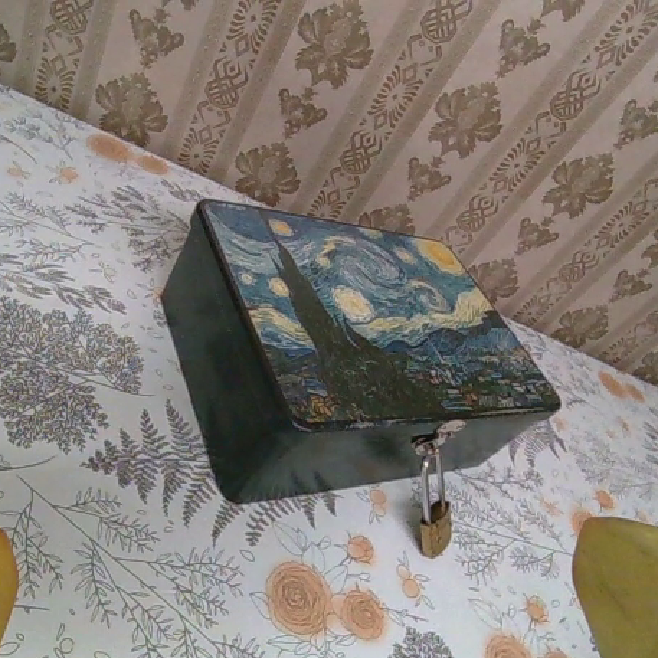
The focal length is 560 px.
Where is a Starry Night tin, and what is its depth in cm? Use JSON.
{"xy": [333, 339], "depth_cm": 33.0}
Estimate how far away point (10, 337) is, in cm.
33.3
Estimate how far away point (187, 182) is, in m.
0.532
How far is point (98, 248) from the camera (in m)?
0.418
